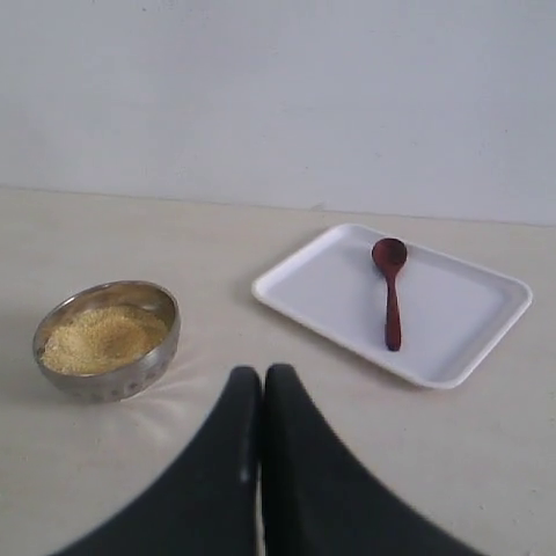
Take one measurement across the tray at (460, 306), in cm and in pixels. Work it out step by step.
Actual size ≈ 26.2 cm
Edge pixels: (282, 262), (497, 343)
Size in pixels = √((497 - 282)² + (343 - 262)²) = 230 px
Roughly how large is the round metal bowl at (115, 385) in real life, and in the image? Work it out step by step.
Actual size ≈ 13.4 cm
Edge pixels: (34, 341), (177, 341)
Size in pixels = 177 - 34 = 143 px
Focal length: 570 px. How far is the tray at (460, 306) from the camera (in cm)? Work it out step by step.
Depth = focal length · actual size / size in pixels = 570 · 26.2 / 230 = 64.9 cm
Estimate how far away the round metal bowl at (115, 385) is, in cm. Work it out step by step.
Depth = focal length · actual size / size in pixels = 570 · 13.4 / 143 = 53.4 cm
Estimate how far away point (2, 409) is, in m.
0.56
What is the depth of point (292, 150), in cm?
78.6
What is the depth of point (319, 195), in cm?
81.2
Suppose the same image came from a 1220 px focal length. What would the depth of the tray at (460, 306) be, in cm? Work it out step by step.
Depth = focal length · actual size / size in pixels = 1220 · 26.2 / 230 = 139.0 cm
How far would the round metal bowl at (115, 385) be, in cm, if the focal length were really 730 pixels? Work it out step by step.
Depth = focal length · actual size / size in pixels = 730 · 13.4 / 143 = 68.4 cm
